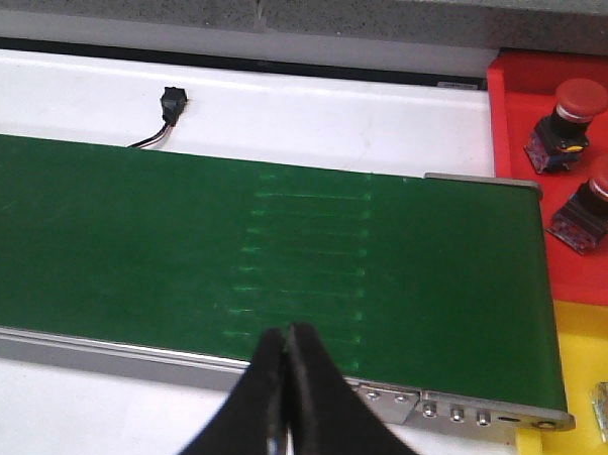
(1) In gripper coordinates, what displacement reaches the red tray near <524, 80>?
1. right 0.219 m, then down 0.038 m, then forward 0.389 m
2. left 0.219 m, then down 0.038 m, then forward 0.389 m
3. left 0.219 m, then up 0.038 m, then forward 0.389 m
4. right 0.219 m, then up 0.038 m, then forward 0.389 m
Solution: 4. right 0.219 m, then up 0.038 m, then forward 0.389 m
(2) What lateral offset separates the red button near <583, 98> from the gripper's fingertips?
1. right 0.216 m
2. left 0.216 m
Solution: 1. right 0.216 m
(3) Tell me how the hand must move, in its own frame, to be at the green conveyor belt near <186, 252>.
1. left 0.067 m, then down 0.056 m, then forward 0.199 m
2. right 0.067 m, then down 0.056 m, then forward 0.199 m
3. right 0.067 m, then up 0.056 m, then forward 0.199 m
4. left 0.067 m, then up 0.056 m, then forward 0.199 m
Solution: 1. left 0.067 m, then down 0.056 m, then forward 0.199 m
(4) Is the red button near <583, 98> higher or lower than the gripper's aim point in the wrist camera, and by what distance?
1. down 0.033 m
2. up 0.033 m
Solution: 2. up 0.033 m
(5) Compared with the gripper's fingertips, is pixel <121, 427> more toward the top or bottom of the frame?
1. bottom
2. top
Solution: 1. bottom
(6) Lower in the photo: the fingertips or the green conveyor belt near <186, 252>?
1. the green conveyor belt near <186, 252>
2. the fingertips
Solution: 2. the fingertips
